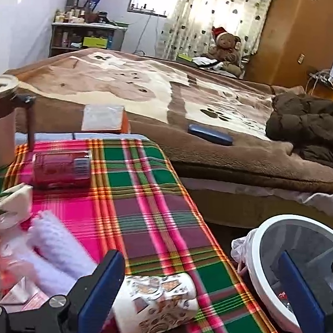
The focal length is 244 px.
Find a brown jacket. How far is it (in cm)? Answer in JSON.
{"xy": [318, 130], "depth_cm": 86.5}
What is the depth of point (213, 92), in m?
1.294
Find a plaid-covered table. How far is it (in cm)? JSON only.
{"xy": [133, 201], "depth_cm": 33.5}
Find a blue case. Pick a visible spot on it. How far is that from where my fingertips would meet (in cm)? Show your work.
Where the fingertips would meet: pixel (199, 253), depth ~ 13.1 cm
Blue case: pixel (210, 134), depth ~ 75.6 cm
Ahead = object depth - fingertip depth = 75.6 - 13.1 = 62.5 cm
Right of the fingertips ~ 3.2 cm
Down from the fingertips ~ -21.2 cm
Total distance = sqrt(ahead**2 + right**2 + down**2) = sqrt(62.5**2 + 3.2**2 + (-21.2)**2) = 66.1 cm
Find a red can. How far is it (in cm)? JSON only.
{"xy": [60, 169], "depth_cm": 28.4}
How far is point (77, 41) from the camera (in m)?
1.863
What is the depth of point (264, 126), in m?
1.099
